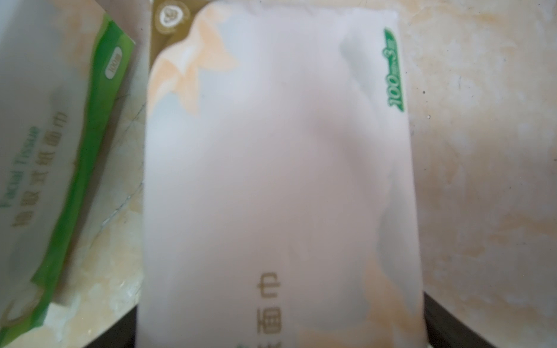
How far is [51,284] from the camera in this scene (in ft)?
0.315

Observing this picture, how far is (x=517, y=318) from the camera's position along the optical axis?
0.388 feet

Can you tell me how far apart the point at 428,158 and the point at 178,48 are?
143mm

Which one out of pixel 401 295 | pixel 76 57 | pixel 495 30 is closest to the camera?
pixel 401 295

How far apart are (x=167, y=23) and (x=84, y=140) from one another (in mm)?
73

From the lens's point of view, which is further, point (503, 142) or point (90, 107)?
point (503, 142)

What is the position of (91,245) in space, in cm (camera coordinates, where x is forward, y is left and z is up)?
(10.6, 9.7, -3.5)

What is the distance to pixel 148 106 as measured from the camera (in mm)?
67

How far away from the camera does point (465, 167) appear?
0.124 metres

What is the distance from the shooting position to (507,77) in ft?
0.430

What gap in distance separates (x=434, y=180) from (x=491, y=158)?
1.69 inches

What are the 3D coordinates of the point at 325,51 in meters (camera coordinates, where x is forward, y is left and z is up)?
(0.072, -0.017, 0.042)

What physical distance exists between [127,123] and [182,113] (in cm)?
7.1

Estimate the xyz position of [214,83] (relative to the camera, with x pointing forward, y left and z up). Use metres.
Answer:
(0.067, 0.022, 0.028)

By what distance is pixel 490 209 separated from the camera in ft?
0.403

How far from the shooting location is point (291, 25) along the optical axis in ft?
0.236

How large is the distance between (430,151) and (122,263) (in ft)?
0.611

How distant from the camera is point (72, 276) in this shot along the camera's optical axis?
0.105 meters

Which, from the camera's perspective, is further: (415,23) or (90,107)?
(415,23)

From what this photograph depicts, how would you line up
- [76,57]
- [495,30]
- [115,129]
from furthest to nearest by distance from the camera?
[495,30], [115,129], [76,57]

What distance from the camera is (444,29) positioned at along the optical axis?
13.0 cm

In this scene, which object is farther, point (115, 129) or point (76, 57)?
point (115, 129)
